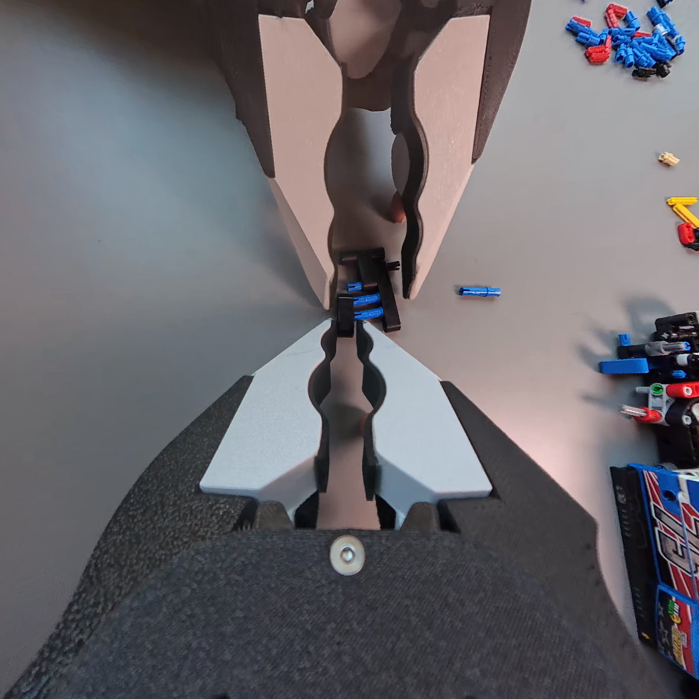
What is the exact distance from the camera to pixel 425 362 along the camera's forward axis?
0.16m

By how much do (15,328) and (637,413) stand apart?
315 millimetres

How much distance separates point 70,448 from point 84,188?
0.12 metres

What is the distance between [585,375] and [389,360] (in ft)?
0.51

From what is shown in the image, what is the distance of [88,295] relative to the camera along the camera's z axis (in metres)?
0.14

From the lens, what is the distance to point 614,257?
0.654 ft

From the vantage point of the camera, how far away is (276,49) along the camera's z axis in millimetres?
88

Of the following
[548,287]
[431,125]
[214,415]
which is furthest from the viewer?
[548,287]

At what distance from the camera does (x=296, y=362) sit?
10.2cm

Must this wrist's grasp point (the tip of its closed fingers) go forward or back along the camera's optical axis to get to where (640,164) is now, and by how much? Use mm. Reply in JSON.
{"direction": "forward", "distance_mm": 61}

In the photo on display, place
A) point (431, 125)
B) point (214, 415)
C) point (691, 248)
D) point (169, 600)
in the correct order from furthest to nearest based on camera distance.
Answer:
point (691, 248)
point (431, 125)
point (214, 415)
point (169, 600)

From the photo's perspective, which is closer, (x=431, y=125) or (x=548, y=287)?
(x=431, y=125)

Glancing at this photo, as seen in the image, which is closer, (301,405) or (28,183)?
(301,405)

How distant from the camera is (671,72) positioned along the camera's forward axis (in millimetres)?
232

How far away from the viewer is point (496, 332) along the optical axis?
0.574 feet

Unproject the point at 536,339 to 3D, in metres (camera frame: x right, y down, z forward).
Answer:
(0.115, -0.006, 0.180)

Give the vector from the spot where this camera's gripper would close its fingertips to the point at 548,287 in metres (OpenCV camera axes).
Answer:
(0.126, -0.025, 0.033)

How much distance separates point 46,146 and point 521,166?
26.3cm

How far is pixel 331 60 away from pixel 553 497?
5.29 inches

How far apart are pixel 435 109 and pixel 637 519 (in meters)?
0.24

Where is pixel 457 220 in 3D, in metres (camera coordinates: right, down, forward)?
(0.066, -0.079, 0.179)

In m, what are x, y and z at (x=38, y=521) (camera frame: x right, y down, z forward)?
(-0.129, 0.071, 0.122)

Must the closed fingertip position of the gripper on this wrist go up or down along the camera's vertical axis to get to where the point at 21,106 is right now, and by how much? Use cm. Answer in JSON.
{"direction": "up", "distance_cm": 10.0}

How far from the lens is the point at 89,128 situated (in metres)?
0.14

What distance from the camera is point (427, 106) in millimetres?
103

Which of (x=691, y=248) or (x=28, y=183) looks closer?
(x=28, y=183)

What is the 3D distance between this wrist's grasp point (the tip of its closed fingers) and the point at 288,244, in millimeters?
53
